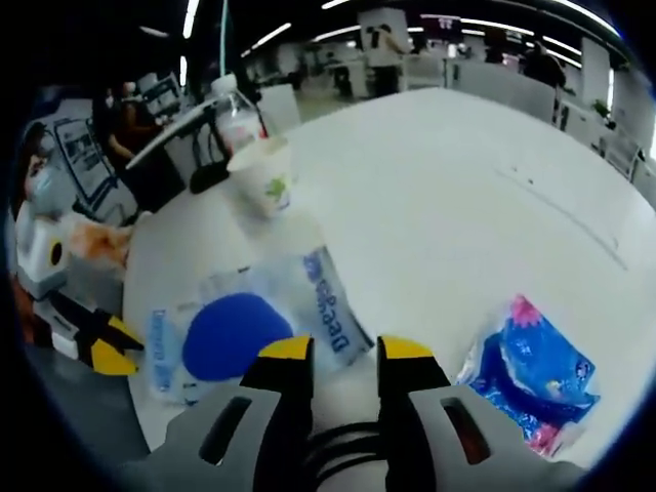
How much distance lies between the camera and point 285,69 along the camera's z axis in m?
3.381

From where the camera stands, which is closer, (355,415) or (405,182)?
(355,415)

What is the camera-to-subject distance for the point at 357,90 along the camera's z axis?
3217mm

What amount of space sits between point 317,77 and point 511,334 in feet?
15.384

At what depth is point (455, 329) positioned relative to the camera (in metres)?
0.132

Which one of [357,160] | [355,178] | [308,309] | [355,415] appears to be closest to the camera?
[355,415]

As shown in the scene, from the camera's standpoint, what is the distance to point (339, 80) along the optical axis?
131.75 inches

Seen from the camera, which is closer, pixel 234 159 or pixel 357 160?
pixel 234 159

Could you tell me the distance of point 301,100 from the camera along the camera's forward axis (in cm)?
383.1

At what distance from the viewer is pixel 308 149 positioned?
373 mm

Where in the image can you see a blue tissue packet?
(533, 374)

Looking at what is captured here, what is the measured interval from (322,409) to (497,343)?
11.7 cm

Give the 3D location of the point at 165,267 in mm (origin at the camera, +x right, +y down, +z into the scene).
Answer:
(-242, 38, 234)

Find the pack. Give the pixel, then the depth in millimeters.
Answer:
(246,318), 157 millimeters

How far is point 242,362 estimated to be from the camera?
13.3 cm

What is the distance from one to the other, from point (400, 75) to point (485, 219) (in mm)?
2747

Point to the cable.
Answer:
(338, 443)

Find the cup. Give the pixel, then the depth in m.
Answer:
(264, 174), 0.197 m

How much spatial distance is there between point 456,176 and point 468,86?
77.9 cm

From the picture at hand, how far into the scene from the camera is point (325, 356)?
0.130 metres

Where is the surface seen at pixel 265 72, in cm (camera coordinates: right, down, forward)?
(-154.3, -361.6, 345.8)
